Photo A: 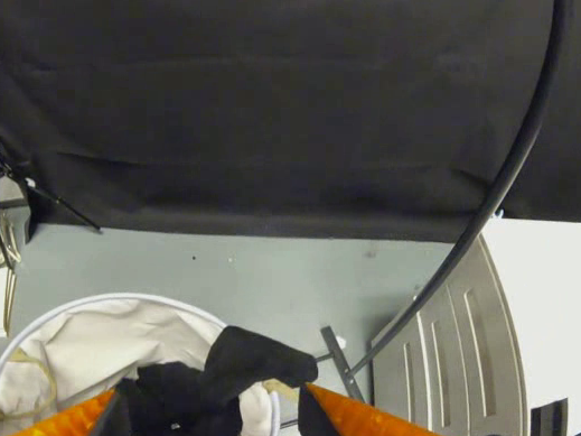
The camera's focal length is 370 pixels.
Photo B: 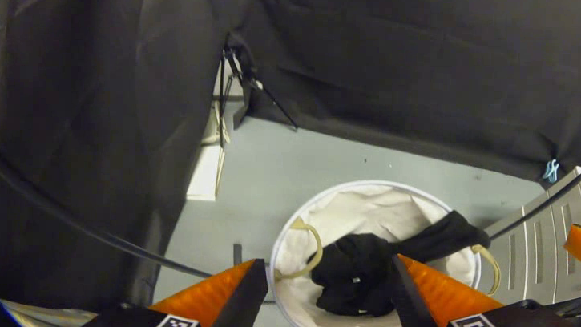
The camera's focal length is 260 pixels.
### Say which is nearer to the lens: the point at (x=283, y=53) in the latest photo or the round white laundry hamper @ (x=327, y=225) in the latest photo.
the round white laundry hamper @ (x=327, y=225) in the latest photo

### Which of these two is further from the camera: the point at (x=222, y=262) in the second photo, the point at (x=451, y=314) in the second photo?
the point at (x=222, y=262) in the second photo

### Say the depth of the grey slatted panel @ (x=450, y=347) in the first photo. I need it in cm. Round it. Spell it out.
fifty-six centimetres

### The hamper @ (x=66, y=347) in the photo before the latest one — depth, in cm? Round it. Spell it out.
forty-five centimetres

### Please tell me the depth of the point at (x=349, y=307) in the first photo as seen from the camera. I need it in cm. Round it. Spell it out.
one hundred fourteen centimetres

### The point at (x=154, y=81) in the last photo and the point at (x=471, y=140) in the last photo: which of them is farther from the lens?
the point at (x=471, y=140) in the last photo

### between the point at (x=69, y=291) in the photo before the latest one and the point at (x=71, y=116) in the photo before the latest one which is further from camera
the point at (x=69, y=291) in the photo before the latest one

